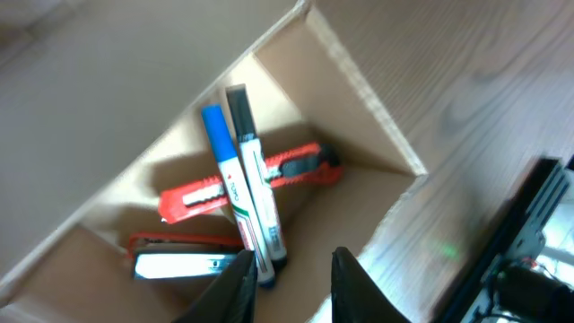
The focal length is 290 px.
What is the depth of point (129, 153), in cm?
12.0
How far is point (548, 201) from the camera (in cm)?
41.9
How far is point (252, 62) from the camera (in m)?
0.239
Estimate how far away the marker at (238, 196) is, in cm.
21.0
